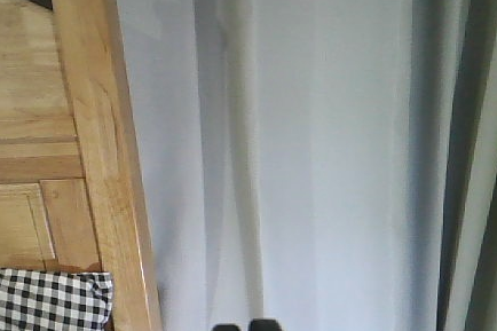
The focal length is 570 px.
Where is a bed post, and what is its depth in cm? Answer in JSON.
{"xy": [110, 199], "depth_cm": 77.8}
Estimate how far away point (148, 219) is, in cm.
84.6
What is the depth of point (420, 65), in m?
0.88
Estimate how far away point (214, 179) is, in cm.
90.3
